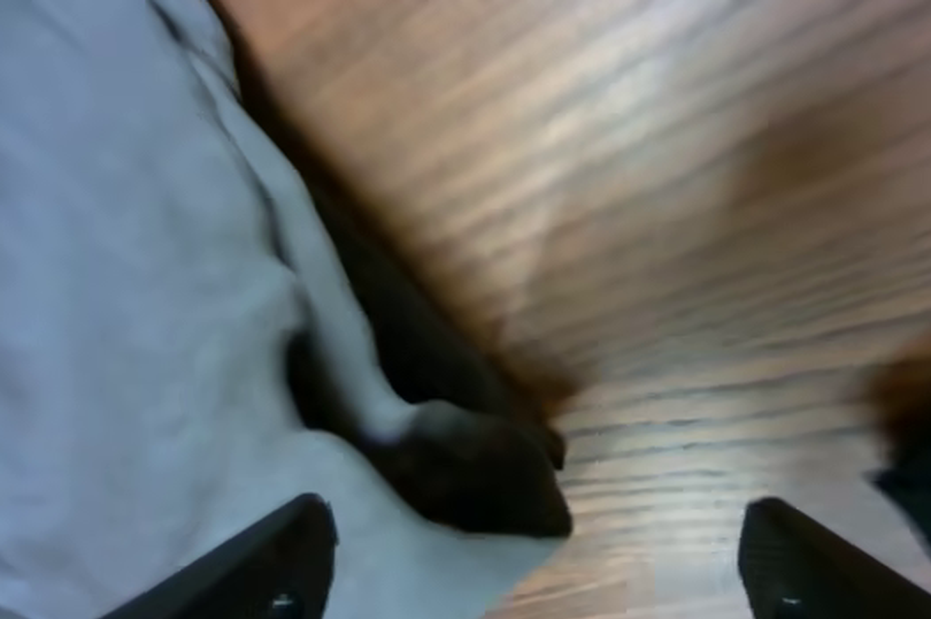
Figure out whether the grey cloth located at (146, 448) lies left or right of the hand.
The lateral correction needed for the grey cloth located at (146, 448) is to the left.

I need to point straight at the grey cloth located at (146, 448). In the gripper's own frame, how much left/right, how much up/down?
In gripper coordinates, pointing the fingers straight at the grey cloth located at (146, 448) calls for a shift of 0.146 metres left and 0.062 metres down.

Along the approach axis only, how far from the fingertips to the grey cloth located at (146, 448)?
The approach-axis offset between the TCP and the grey cloth located at (146, 448) is 0.100 metres.

